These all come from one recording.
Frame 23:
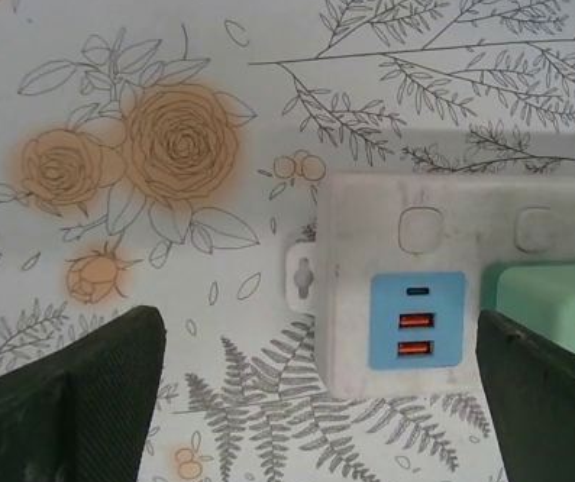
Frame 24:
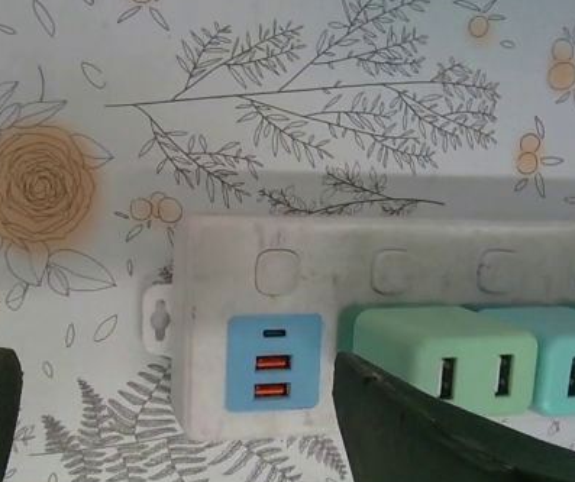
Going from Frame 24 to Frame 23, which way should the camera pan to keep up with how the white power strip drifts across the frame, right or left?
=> right
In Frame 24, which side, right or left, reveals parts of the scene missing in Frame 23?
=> right
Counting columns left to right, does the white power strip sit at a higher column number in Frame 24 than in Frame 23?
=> no
